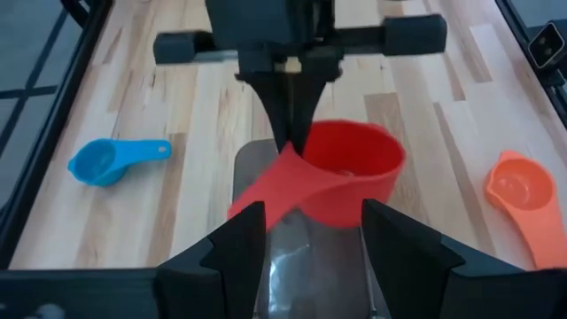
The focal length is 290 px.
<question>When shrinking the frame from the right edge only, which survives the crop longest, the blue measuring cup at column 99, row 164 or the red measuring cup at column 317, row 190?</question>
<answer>The blue measuring cup</answer>
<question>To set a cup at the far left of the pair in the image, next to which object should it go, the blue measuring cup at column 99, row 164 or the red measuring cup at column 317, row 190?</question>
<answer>The blue measuring cup</answer>
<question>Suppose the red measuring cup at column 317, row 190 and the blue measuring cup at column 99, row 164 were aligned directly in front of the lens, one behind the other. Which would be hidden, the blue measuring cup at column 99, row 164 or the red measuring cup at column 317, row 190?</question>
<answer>The blue measuring cup</answer>
